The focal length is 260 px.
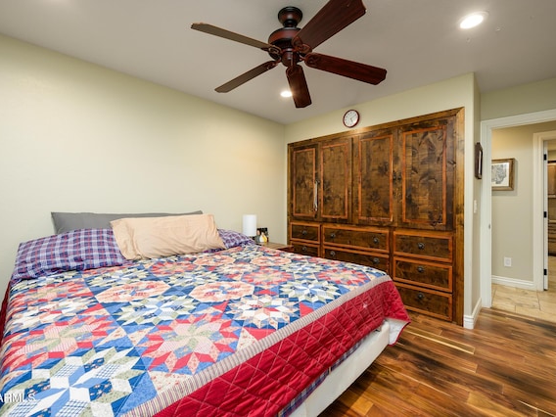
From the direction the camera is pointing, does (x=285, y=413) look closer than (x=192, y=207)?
Yes

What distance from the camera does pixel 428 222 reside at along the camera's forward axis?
2.81 m

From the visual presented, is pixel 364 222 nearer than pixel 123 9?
No

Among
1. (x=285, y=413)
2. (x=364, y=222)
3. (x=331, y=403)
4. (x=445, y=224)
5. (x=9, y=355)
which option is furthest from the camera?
(x=364, y=222)

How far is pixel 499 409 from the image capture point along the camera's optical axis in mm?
1559

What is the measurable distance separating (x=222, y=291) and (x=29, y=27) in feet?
7.96

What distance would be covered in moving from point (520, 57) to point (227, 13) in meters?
2.49

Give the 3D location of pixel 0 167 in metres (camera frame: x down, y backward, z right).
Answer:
(-0.31, -2.01, -2.14)

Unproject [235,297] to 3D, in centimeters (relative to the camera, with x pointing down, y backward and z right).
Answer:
(45, -132, -22)

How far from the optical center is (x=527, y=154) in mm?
3667

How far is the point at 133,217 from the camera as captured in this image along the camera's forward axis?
2.42 metres

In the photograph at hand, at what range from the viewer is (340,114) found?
3.61 m

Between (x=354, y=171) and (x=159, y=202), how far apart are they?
7.94 ft

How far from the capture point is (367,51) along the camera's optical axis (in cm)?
220

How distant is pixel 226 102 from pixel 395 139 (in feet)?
7.01

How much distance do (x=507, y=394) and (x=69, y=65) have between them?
4189mm

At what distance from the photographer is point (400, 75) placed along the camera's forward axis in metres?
2.64

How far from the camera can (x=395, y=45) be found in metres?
2.12

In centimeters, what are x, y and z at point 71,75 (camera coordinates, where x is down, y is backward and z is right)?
(-118, -232, -184)

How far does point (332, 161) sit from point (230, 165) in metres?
1.41

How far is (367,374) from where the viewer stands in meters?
1.87

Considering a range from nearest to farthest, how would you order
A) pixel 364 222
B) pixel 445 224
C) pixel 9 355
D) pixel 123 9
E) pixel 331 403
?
1. pixel 9 355
2. pixel 331 403
3. pixel 123 9
4. pixel 445 224
5. pixel 364 222

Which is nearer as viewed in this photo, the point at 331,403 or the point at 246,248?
the point at 331,403
